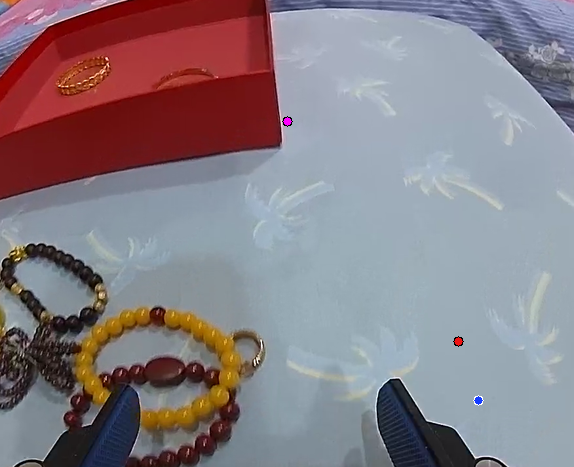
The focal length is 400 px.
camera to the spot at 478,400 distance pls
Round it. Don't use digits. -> Thirteen centimetres.
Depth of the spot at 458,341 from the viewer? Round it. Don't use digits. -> Fifteen centimetres.
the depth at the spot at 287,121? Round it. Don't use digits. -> Twenty-five centimetres.
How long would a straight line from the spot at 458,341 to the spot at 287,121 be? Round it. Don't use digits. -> Seventeen centimetres.
